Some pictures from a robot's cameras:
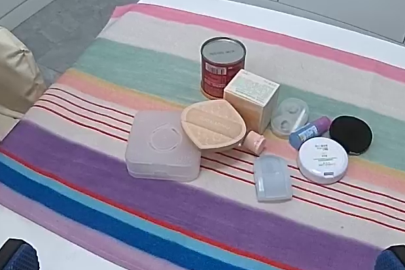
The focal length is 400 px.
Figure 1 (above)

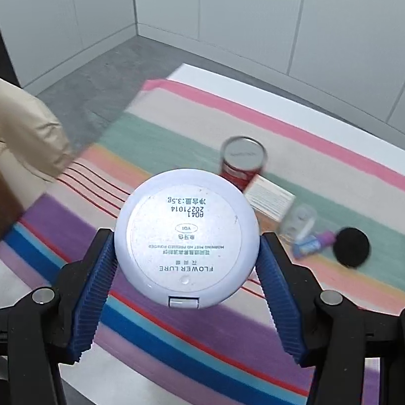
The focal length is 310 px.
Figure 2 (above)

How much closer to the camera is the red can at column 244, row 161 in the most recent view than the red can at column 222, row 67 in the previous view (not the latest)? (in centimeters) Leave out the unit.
11.6
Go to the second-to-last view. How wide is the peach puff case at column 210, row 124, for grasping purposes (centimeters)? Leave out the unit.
6.5
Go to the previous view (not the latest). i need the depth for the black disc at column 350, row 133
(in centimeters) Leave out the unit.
46.2
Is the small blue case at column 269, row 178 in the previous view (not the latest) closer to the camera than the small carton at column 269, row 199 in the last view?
No.
